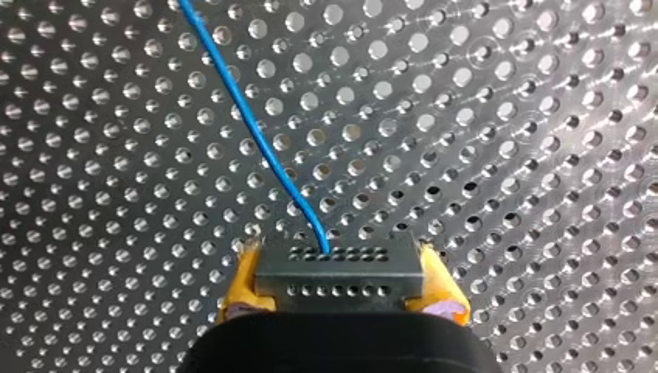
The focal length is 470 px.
| nearer item, the connector at x=339, y=269 vs point x=393, y=230 | The connector at x=339, y=269 |
| real distance point x=489, y=101 to the connector at x=339, y=269 | 155 mm |
| 3D dist point x=393, y=22 to point x=393, y=230 | 112 mm |
| point x=408, y=129 camera depth | 249 mm |
| nearest pick (point x=363, y=212, point x=393, y=22) | Point x=393, y=22 |
| point x=489, y=101 distance from lens | 238 mm |
| range to point x=602, y=66 | 225 mm |
| point x=6, y=317 observed depth | 340 mm |
